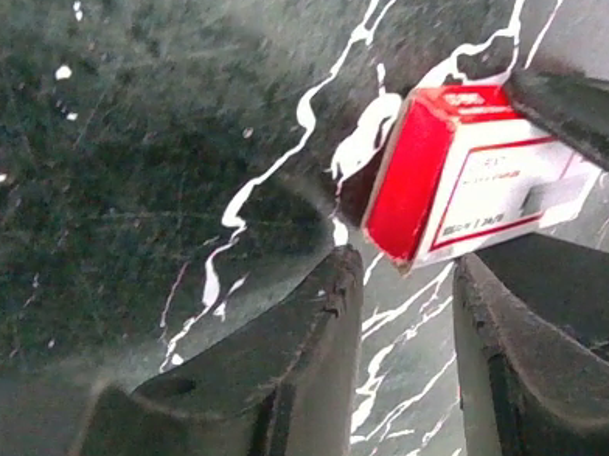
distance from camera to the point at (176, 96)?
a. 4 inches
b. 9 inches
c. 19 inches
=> a. 4 inches
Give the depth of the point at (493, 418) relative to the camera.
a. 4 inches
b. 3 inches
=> b. 3 inches
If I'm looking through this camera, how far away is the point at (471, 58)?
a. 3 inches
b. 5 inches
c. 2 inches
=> b. 5 inches
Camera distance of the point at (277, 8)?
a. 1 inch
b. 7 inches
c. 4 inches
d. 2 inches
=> c. 4 inches
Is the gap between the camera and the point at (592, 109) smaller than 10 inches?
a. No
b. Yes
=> b. Yes
